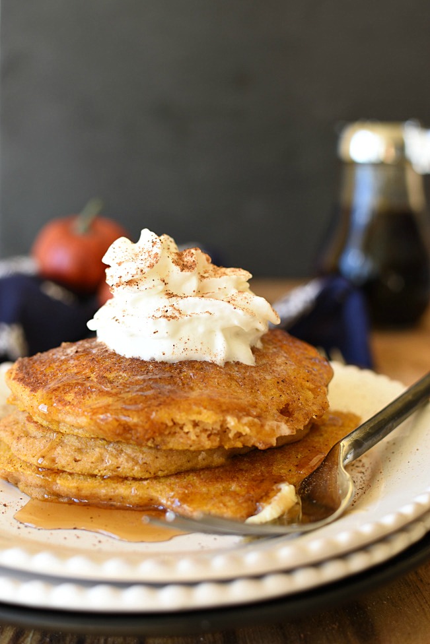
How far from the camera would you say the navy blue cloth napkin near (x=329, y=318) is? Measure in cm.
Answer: Its depth is about 57.5 centimetres.
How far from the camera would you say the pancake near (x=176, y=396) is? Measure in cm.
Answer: Its depth is about 32.0 centimetres.
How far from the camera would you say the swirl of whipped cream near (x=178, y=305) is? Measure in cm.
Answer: Its depth is about 35.3 centimetres.
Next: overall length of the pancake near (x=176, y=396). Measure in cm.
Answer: Roughly 9.7 centimetres.
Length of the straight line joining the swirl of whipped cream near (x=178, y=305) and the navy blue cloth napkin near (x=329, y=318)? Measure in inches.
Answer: About 9.2 inches apart.
